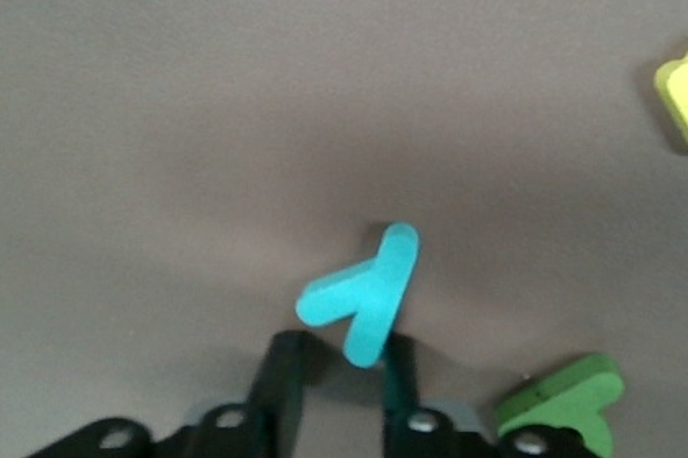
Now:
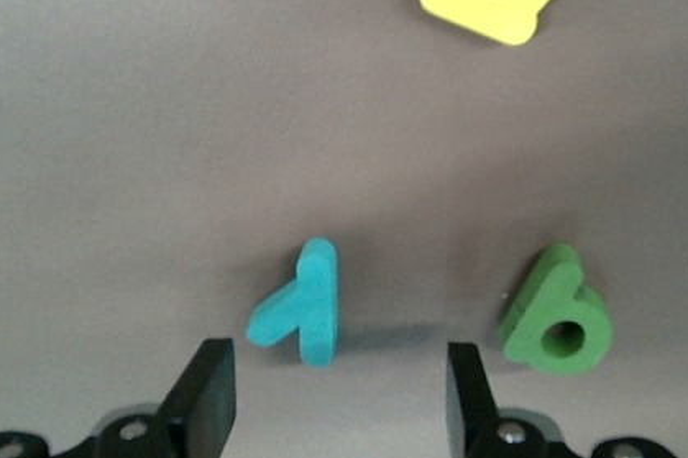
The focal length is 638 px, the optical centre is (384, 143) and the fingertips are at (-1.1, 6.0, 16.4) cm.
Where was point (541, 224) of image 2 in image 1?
[604, 327]
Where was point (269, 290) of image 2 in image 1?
[342, 264]
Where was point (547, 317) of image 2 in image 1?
[563, 416]
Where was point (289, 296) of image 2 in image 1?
[361, 274]
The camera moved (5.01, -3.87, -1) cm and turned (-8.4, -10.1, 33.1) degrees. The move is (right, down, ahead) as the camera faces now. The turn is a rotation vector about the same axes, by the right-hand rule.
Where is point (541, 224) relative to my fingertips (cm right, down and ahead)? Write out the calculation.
In image 1: (604, 327)
Lens distortion: small
Corrected for the turn = (604, 327) rotated by (8.4, 10.1, -33.1) degrees = (774, 54)
Parallax in x = 774 - 541 = 233 px
Pixels from centre = 774 - 384 = 390 px
Depth = (focal length × move right - pixels from centre × move ahead) / parallax = (638 × 5.01 - 390 × (-1)) / 233 = (3196.38 - (-390)) / 233 = 3586.38 / 233 = 15.4 cm
Right of the camera = (x - centre x) × depth / focal length = (541 - 384) × 15.4 / 638 = 3.8 cm
Down from the camera = (y - centre y) × depth / focal length = (224 - 143) × 15.4 / 638 = 2.0 cm
From the fingertips = (right, down, depth) - fingertips = (3.8, 2.0, 15.4) - (-1.1, 6.0, 16.4) = (4.9, -4.0, -1.0) cm
Would closing now pinch that exact spot? no
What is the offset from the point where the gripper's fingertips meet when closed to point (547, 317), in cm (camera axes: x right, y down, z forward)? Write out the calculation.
In image 1: (563, 416)
Lens distortion: small
Corrected for the turn = (563, 416) rotated by (8.4, 10.1, -33.1) degrees = (780, 156)
Parallax in x = 780 - 547 = 233 px
Pixels from centre = 780 - 384 = 396 px
Depth = (focal length × move right - pixels from centre × move ahead) / parallax = (638 × 5.01 - 396 × (-1)) / 233 = (3196.38 - (-396)) / 233 = 3592.38 / 233 = 15.4 cm
Right of the camera = (x - centre x) × depth / focal length = (547 - 384) × 15.4 / 638 = 3.9 cm
Down from the camera = (y - centre y) × depth / focal length = (317 - 143) × 15.4 / 638 = 4.2 cm
From the fingertips = (right, down, depth) - fingertips = (3.9, 4.2, 15.4) - (-1.1, 6.0, 16.4) = (5.0, -1.8, -1.0) cm
Would closing now pinch that exact spot? no
